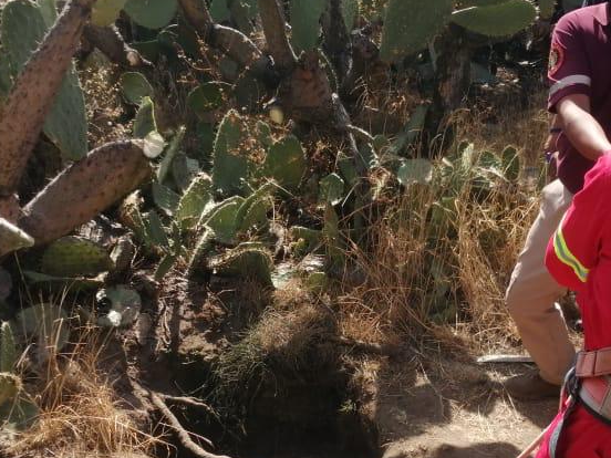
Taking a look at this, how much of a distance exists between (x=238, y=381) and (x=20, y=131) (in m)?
1.55

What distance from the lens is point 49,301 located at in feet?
12.0

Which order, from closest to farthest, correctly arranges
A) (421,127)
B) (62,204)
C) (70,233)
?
(62,204), (70,233), (421,127)

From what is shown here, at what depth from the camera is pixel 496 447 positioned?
3324 mm

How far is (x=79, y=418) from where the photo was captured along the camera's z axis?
123 inches

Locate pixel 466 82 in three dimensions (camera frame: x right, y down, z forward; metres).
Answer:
(0.96, -0.87, 5.21)

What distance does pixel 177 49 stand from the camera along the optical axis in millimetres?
5528

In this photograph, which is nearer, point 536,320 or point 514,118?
point 536,320

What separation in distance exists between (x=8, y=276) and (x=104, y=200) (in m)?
0.77

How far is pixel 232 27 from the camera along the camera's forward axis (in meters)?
5.65

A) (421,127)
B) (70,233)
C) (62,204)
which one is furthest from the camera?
(421,127)

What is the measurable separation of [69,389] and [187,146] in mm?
2087

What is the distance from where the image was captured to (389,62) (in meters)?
4.83

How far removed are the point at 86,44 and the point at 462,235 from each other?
2.46 metres

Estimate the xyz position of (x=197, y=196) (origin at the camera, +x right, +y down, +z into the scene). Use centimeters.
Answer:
(-50, -15, 408)

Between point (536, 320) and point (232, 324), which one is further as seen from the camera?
point (232, 324)

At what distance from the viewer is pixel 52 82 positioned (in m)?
2.73

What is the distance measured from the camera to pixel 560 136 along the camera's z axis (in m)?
2.95

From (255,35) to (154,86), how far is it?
2.28 ft

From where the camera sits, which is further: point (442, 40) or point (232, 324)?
point (442, 40)

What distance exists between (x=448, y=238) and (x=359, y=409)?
995 mm

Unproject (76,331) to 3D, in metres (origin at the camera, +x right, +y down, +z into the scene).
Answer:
(-0.94, 0.42, 3.59)

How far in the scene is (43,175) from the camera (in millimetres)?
3951
